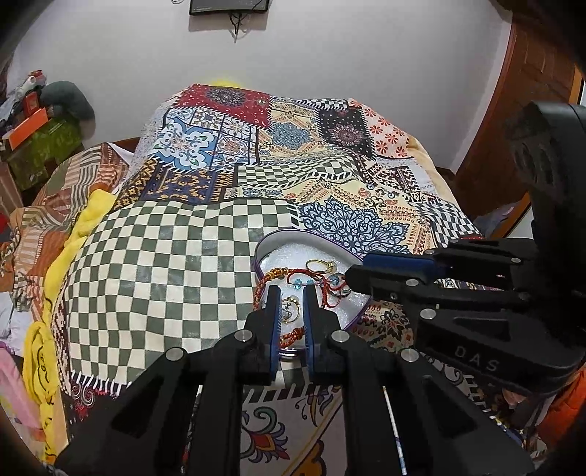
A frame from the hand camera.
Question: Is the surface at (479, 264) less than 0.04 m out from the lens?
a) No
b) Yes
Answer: a) No

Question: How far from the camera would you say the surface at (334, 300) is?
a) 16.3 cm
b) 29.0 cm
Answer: a) 16.3 cm

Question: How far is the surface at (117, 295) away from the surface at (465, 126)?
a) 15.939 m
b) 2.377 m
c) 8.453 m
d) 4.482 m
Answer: b) 2.377 m

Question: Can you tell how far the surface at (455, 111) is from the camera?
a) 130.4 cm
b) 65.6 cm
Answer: a) 130.4 cm

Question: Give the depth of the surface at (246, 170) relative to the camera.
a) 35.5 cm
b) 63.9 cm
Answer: a) 35.5 cm

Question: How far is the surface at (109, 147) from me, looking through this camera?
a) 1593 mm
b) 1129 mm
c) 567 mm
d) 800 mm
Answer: c) 567 mm

